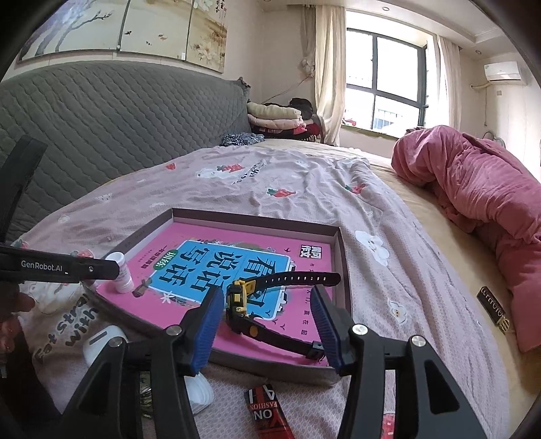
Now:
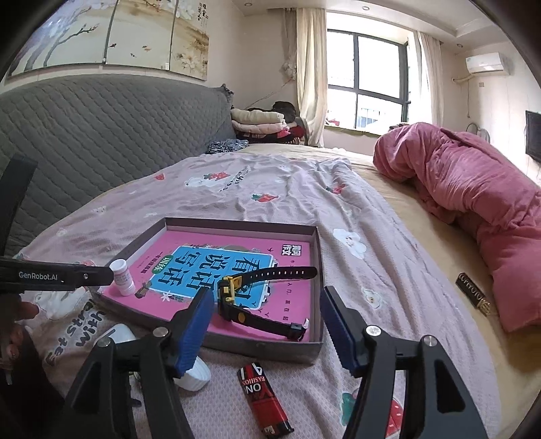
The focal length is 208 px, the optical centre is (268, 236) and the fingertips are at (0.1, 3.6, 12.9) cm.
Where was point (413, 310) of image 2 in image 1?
[438, 326]
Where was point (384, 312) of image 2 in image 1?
[410, 328]
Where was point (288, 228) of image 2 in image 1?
[307, 226]
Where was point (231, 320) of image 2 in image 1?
[241, 333]
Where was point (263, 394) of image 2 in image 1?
[274, 422]
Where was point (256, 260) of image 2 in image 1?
[271, 261]
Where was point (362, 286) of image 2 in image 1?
[388, 297]
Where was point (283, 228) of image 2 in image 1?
[301, 227]
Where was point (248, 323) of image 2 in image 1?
[261, 338]
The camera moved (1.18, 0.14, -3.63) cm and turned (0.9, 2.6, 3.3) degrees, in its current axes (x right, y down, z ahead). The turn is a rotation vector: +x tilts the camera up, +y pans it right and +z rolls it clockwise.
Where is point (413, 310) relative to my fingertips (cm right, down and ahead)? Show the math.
In image 1: (438, 326)
Lens distortion: too large to triangulate
Depth ≈ 21.4 cm
Right of the camera ≈ 19.2 cm
Down from the camera ≈ 9.8 cm
From the fingertips = (right, down, depth) - fingertips = (19.2, 9.8, 21.4) - (0.1, 3.6, 12.9) = (19.1, 6.2, 8.5) cm
If I closed now, would that point be between the fingertips? no
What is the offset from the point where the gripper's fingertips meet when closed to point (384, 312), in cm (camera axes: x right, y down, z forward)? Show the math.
In image 1: (410, 328)
Lens distortion: too large to triangulate
Depth ≈ 22.5 cm
Right of the camera ≈ 15.1 cm
Down from the camera ≈ 9.9 cm
From the fingertips = (right, down, depth) - fingertips = (15.1, 9.9, 22.5) - (0.1, 3.6, 12.9) = (15.0, 6.3, 9.6) cm
If I closed now, would that point be between the fingertips? no
